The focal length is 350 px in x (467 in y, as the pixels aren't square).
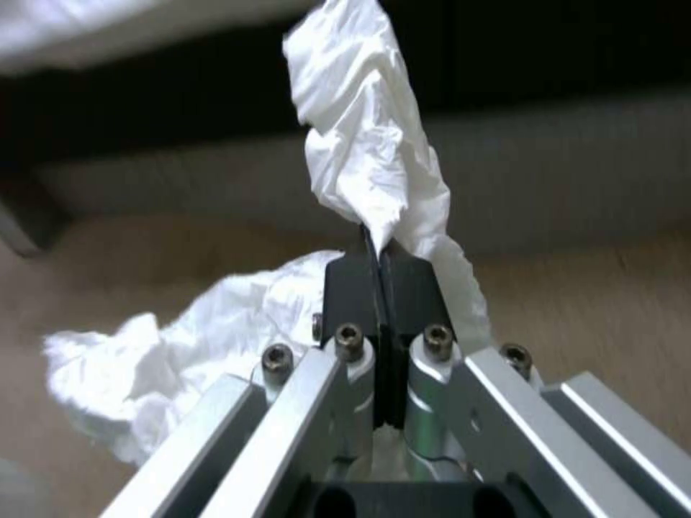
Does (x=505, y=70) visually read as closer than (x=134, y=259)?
Yes

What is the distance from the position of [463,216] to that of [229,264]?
15.22 inches

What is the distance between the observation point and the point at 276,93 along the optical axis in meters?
0.428

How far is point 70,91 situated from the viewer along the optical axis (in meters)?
0.447

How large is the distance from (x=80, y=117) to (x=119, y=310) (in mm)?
241

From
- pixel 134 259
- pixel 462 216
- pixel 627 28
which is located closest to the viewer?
pixel 627 28

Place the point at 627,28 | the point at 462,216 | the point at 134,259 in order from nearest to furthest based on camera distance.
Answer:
the point at 627,28 → the point at 462,216 → the point at 134,259

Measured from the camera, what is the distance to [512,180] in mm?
435

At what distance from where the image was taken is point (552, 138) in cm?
40.3

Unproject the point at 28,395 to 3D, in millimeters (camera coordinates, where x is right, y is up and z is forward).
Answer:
(-480, -155, 520)

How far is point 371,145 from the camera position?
0.481 ft

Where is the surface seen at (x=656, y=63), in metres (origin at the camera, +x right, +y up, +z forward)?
(0.323, 0.153, 0.364)

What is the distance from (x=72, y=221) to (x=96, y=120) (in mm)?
399

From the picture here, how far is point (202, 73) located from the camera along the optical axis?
0.421 m

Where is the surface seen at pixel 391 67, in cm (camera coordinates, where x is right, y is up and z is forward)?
(1.9, 6.1, 15.0)

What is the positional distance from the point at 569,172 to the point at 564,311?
13.2 cm

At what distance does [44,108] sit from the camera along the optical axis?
463mm

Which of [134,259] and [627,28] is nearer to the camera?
[627,28]

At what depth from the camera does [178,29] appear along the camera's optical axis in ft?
1.230

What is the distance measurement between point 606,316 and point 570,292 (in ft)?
0.145

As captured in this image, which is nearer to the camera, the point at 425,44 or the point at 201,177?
the point at 425,44

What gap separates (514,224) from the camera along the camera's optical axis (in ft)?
1.543

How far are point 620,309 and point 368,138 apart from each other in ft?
1.473
